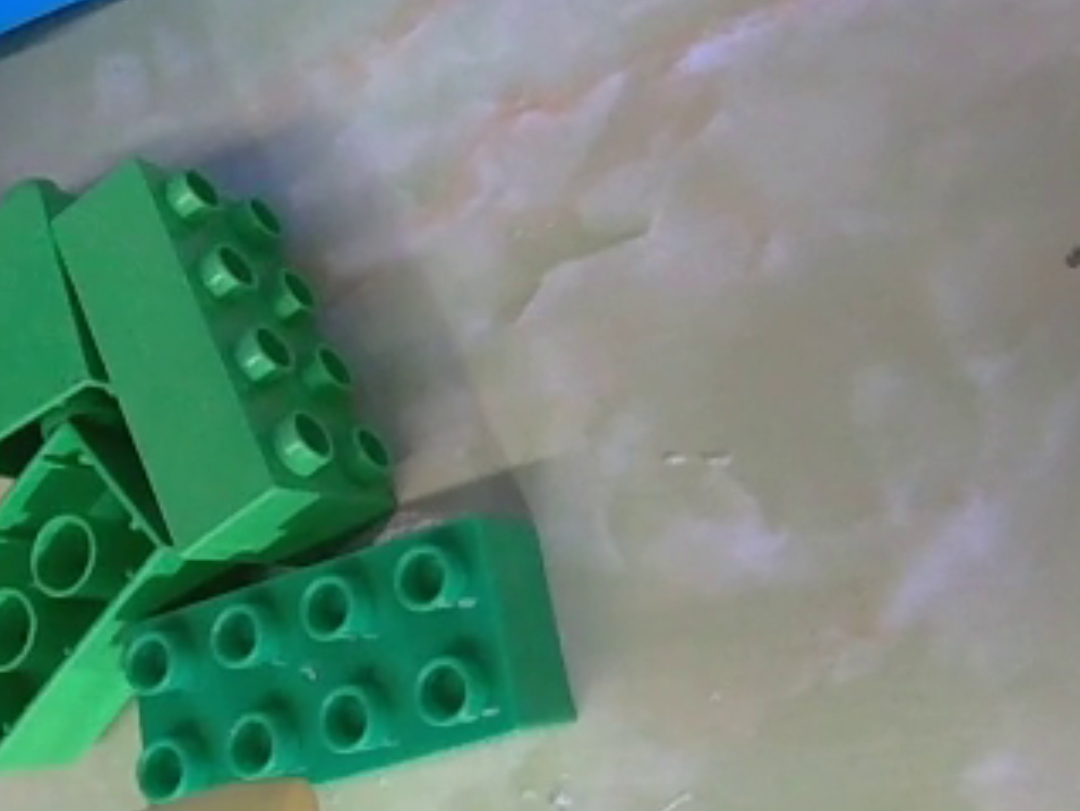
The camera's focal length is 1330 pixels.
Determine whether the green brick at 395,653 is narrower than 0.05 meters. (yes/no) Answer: Yes.
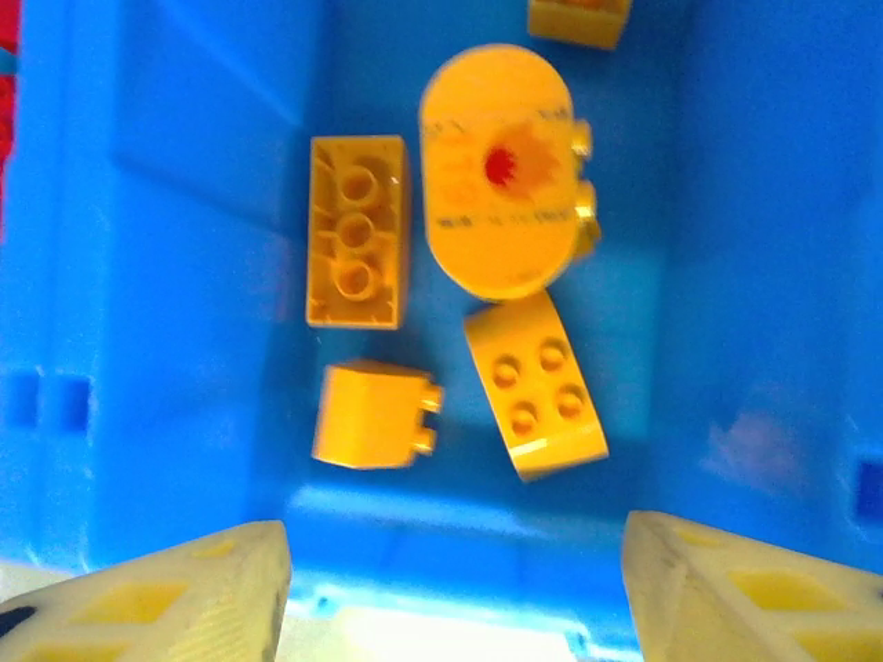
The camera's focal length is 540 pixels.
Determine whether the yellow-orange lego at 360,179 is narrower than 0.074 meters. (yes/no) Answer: Yes.
